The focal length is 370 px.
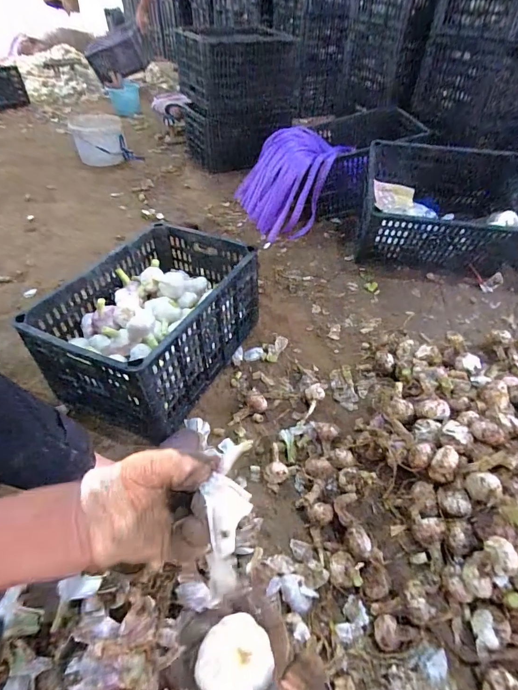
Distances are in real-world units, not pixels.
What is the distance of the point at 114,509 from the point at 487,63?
1.636 m

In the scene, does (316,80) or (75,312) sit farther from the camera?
(316,80)

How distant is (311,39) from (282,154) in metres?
1.025

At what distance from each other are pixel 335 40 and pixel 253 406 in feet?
6.706

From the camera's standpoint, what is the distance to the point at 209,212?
153.8 centimetres

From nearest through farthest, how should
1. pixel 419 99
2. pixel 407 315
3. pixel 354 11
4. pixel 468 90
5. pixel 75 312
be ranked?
1. pixel 75 312
2. pixel 407 315
3. pixel 468 90
4. pixel 419 99
5. pixel 354 11

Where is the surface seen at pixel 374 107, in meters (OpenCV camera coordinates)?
(0.473, -0.966, 1.471)

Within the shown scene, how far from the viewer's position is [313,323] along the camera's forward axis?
1.022 metres

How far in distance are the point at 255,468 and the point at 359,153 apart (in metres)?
1.079

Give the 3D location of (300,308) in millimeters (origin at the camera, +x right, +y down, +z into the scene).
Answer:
(123, -106, 1065)

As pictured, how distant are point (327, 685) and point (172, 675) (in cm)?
20.3

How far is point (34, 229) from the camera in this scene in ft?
4.573

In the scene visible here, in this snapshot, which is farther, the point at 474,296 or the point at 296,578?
the point at 474,296

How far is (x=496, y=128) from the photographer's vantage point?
4.307 feet

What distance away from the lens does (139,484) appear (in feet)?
0.909

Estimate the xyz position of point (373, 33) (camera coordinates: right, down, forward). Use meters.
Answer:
(0.475, -1.282, 1.483)

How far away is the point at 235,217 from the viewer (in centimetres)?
149.3

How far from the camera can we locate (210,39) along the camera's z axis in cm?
144.4

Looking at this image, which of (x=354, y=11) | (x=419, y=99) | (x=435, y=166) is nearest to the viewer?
(x=435, y=166)

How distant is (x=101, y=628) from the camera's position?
49.7cm

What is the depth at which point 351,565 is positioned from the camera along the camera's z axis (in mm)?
561

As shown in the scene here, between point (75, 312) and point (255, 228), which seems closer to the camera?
point (75, 312)

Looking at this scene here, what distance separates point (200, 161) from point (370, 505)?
1913mm
